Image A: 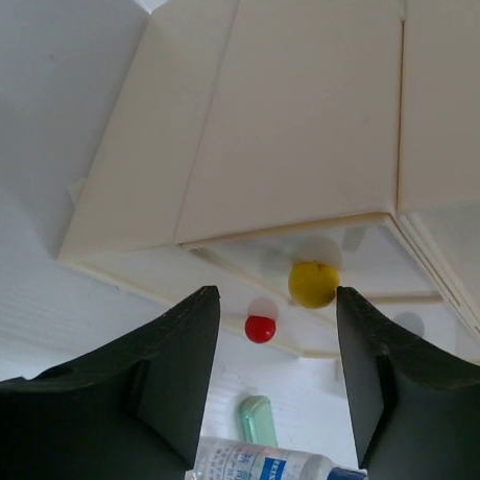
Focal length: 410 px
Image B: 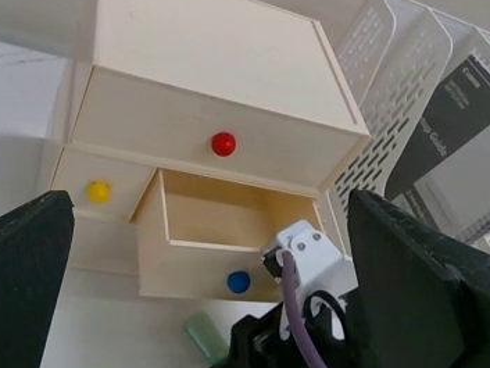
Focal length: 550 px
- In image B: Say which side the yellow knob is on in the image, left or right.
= left
